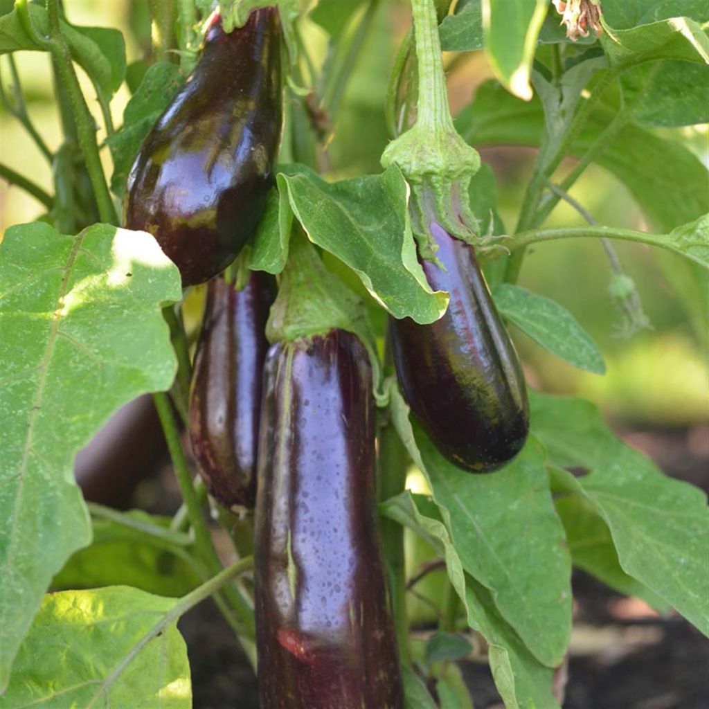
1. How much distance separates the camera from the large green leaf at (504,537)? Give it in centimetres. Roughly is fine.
72 cm
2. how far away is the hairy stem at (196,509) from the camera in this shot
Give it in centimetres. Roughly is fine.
77 cm
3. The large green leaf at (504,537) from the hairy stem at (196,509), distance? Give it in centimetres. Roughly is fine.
16 cm
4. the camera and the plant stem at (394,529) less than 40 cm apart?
No
